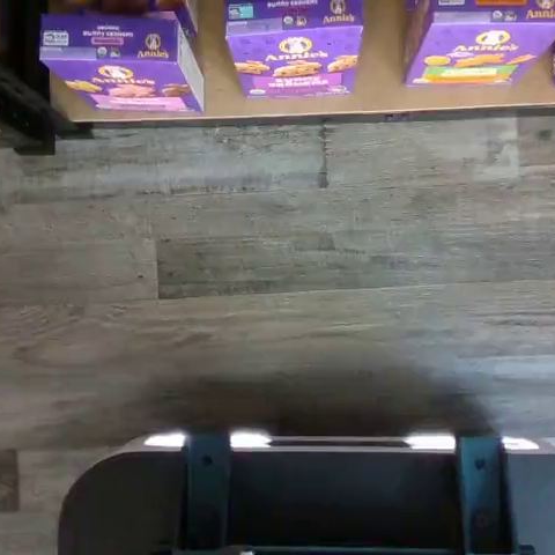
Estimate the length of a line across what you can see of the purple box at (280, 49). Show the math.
Actual size ≈ 13.8 cm
Opposite edges: (230, 49), (360, 49)
Apparent size = 360 - 230 = 130 px
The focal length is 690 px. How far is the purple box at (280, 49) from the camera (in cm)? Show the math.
Distance = focal length × actual size / apparent size = 690 × 13.8 / 130 = 73.2 cm
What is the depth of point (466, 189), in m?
0.957
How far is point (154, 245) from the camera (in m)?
0.963
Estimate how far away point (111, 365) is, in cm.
95.7
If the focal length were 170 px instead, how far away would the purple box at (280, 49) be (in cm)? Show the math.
Distance = focal length × actual size / apparent size = 170 × 13.8 / 130 = 18.0 cm
